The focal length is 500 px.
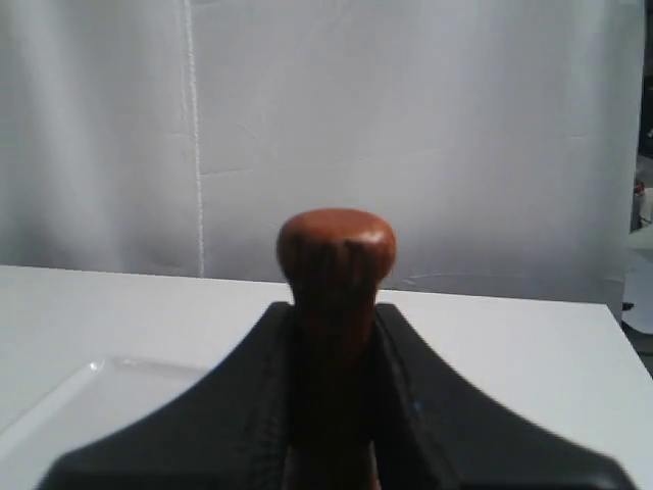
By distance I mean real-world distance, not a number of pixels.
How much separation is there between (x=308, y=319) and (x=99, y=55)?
30.49 inches

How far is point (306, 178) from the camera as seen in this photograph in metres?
0.812

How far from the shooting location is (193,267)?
890 millimetres

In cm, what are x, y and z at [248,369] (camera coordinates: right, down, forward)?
(-1.3, 2.5, 8.7)

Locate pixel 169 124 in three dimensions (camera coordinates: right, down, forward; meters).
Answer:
(-0.244, -0.160, 0.791)

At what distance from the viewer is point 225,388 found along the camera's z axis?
80 mm

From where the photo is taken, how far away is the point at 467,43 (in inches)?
28.00

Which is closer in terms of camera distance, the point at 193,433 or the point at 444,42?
the point at 193,433

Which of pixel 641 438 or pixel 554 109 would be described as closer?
pixel 641 438

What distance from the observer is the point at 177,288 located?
79.8 cm

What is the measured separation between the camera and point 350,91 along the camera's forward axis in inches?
29.63

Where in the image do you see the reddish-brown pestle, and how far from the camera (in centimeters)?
[337,245], 9.6 centimeters

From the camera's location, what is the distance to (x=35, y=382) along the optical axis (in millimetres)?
569

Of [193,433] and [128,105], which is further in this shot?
[128,105]

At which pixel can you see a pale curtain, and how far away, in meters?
[408, 121], 0.763 meters

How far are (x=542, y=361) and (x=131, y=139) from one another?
0.670m

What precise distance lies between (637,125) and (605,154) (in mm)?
56

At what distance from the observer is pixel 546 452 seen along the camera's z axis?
0.199 ft

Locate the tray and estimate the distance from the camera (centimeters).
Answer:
[72,408], 52.5 centimeters

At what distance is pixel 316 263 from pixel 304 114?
0.699 m
